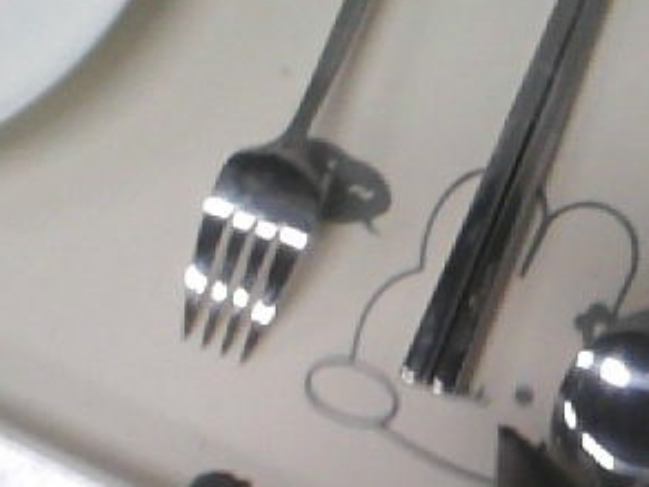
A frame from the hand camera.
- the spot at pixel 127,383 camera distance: 25.3 cm
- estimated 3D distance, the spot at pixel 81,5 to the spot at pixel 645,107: 13.5 cm
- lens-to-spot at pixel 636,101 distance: 25.6 cm
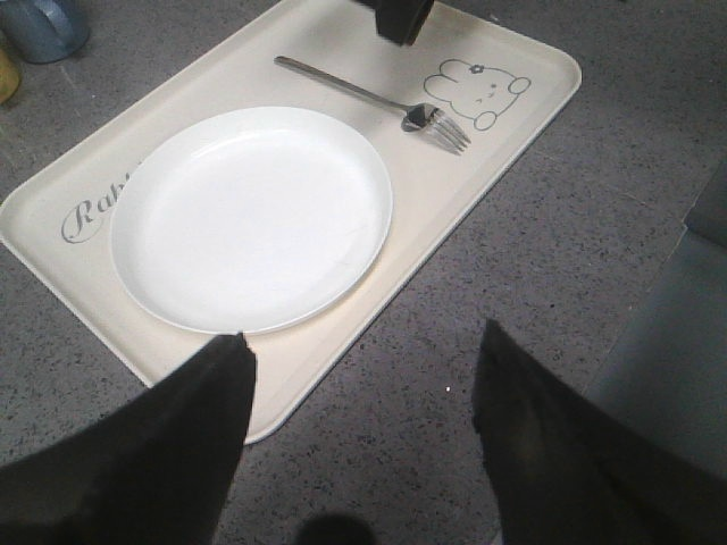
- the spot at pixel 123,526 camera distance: 6.9 cm
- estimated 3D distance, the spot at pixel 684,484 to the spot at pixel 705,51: 47.5 cm
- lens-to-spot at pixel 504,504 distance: 10.2 cm
